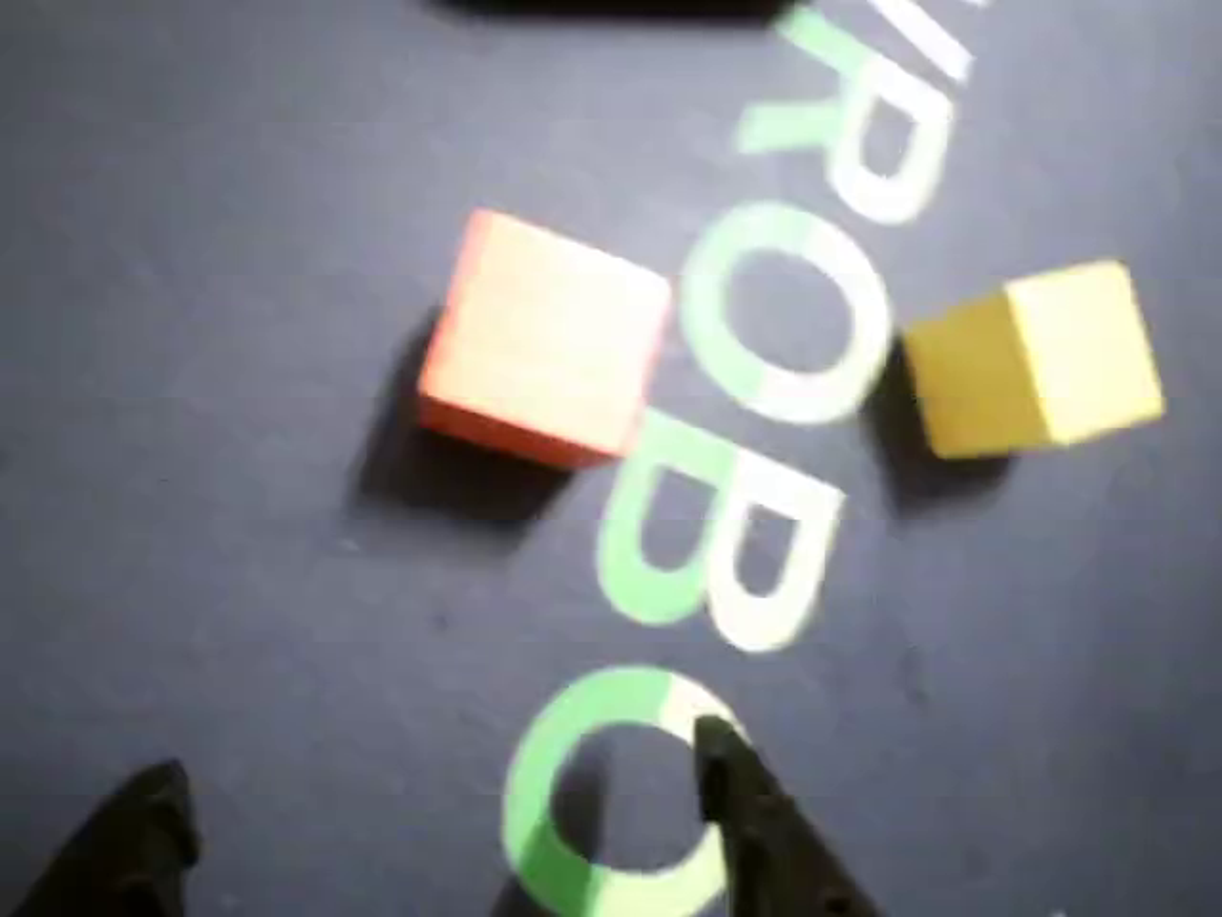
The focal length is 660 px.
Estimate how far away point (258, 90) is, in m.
0.104
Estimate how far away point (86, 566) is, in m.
0.097
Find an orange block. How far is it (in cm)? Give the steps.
Position in the image: (548, 333)
Edge pixels: (444, 314), (648, 378)
Size in the image = sqrt((648 - 444)^2 + (378 - 314)^2) = 214 px
Real size ≈ 2.9 cm
Distance from the camera = focal length * real size / size in the image = 660 * 2.9 / 214 = 8.9 cm
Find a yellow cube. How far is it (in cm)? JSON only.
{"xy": [1037, 363], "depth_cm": 12.0}
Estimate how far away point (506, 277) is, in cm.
8.7
